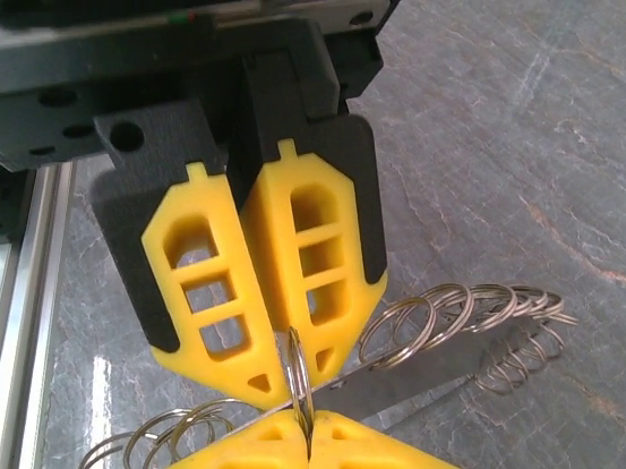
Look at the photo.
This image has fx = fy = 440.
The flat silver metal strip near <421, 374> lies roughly 21.3cm from the fingertips.
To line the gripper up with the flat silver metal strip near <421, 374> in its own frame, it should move 7.1cm to the right and 11.8cm down.
